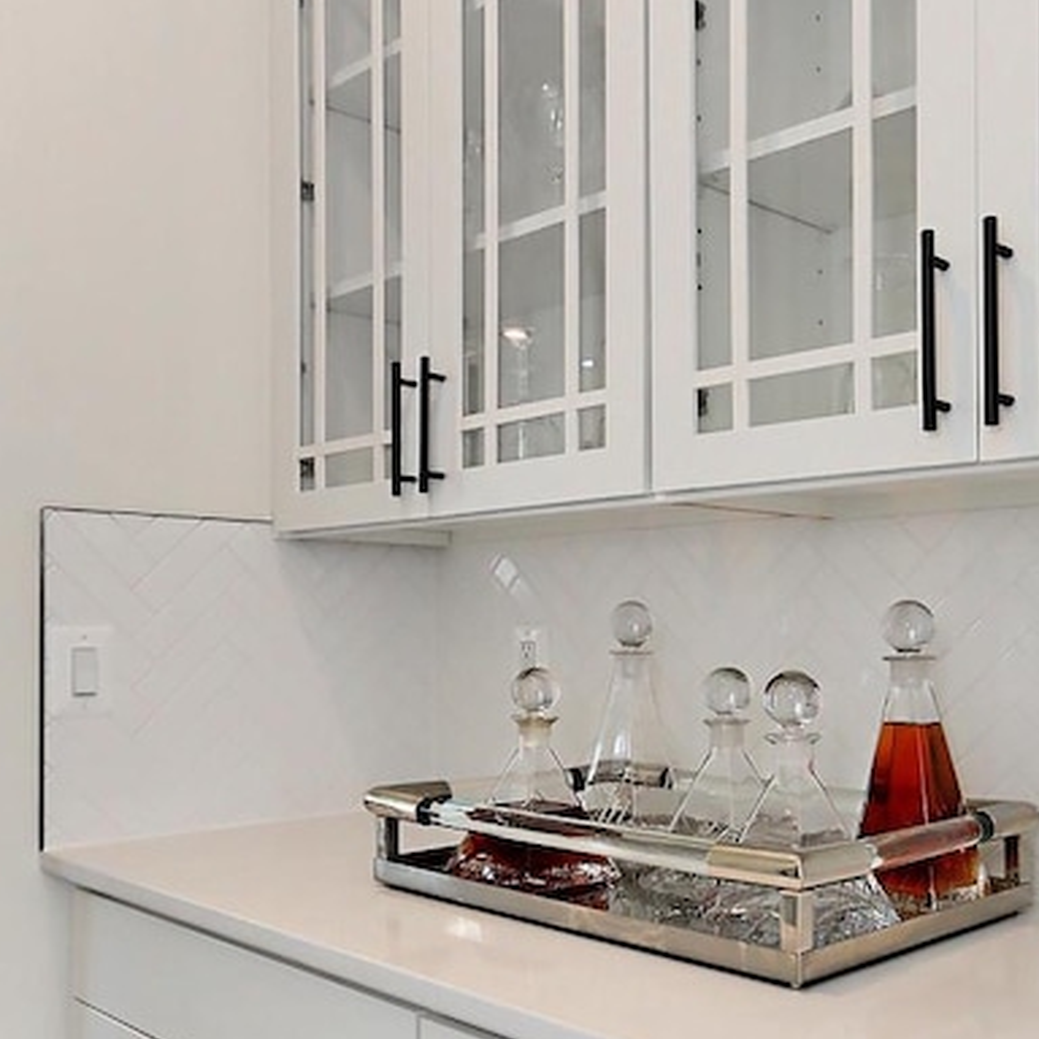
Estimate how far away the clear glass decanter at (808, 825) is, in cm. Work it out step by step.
Edges: (772, 679), (858, 936)
True size ≈ 26.7 cm
Size in the image = sqrt((858 - 772)^2 + (936 - 679)^2) = 271 px
Focal length ≈ 1320 px
Distance from the camera = focal length * true size / size in the image = 1320 * 26.7 / 271 = 130.1 cm
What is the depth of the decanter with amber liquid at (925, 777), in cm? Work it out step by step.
Edges: (885, 617), (937, 905)
True size ≈ 29.8 cm
Size in the image = sqrt((937 - 885)^2 + (905 - 617)^2) = 293 px
Distance from the camera = focal length * true size / size in the image = 1320 * 29.8 / 293 = 134.3 cm
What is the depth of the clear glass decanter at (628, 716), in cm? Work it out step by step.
Edges: (642, 603), (624, 822)
True size ≈ 28.0 cm
Size in the image = sqrt((642 - 624)^2 + (822 - 603)^2) = 220 px
Distance from the camera = focal length * true size / size in the image = 1320 * 28.0 / 220 = 168.0 cm
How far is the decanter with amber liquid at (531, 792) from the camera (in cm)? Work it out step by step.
Edges: (531, 655), (531, 893)
True size ≈ 26.8 cm
Size in the image = 893 - 655 = 238 px
Distance from the camera = focal length * true size / size in the image = 1320 * 26.8 / 238 = 148.6 cm
